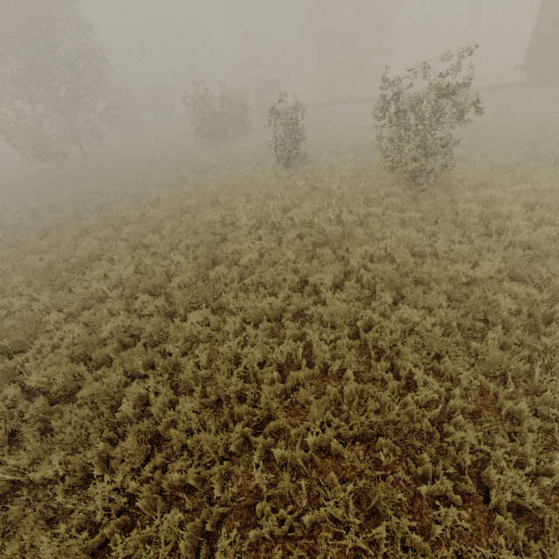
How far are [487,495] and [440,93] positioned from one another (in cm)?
953

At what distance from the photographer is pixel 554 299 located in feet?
18.0

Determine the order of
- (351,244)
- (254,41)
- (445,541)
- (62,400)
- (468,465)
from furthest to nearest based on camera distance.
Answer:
(254,41), (351,244), (62,400), (468,465), (445,541)

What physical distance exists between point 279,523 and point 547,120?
64.9ft

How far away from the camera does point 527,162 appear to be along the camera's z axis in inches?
407

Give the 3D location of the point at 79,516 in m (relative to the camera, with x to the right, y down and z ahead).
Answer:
(-2.81, 3.32, 3.92)

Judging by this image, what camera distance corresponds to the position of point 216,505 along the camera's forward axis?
3711mm

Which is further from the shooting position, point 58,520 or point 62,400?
point 62,400

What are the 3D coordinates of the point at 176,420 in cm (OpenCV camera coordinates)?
(-180, 247, 490)

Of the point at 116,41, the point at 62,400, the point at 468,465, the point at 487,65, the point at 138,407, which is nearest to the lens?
the point at 468,465

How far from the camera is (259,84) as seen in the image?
29.0m

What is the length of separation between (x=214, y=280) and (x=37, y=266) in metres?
7.42

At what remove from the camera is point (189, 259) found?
8.80 meters

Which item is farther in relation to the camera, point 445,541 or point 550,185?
point 550,185

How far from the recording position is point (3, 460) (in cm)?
468

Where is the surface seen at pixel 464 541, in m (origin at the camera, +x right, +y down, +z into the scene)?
(2.13, 3.02, 3.22)

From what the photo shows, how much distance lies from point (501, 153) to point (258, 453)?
1411cm

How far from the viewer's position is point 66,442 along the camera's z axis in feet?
14.9

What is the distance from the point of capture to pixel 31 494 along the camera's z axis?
441cm

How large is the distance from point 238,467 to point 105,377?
144 inches

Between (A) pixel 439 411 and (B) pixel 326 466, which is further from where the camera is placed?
(A) pixel 439 411
